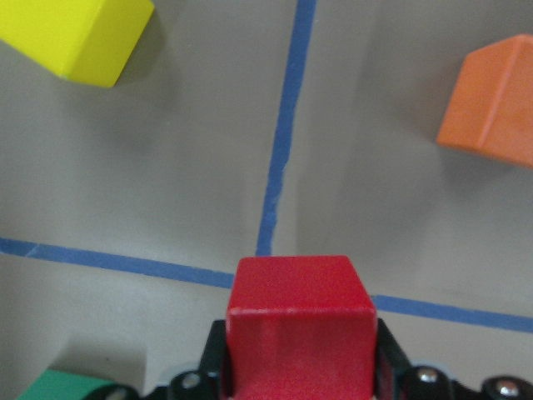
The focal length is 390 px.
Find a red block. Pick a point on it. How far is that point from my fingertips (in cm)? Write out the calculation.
Where the fingertips would meet: at (296, 339), depth: about 16.0 cm
Red block: at (302, 324), depth: about 12.8 cm
Ahead = object depth - fingertip depth = 12.8 - 16.0 = -3.2 cm
Right of the fingertips: about 0.0 cm
Down from the fingertips: about -1.6 cm
Total distance = sqrt(ahead^2 + right^2 + down^2) = sqrt((-3.2)^2 + 0.0^2 + (-1.6)^2) = 3.6 cm
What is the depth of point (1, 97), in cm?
21.6
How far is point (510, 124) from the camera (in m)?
0.160
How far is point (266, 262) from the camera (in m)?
0.174
